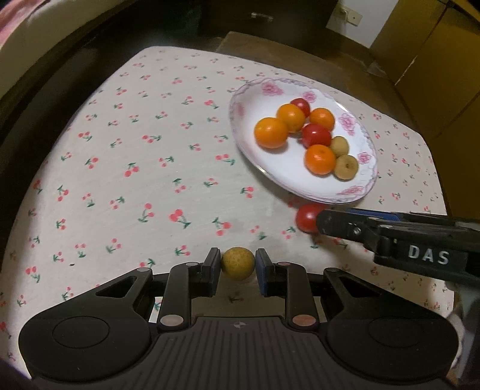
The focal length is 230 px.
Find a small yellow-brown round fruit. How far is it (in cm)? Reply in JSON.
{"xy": [238, 264], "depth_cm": 14.3}
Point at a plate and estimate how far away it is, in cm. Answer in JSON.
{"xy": [240, 120], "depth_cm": 22.9}
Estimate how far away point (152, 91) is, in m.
0.250
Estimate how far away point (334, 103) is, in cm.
27.1
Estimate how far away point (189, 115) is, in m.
0.244
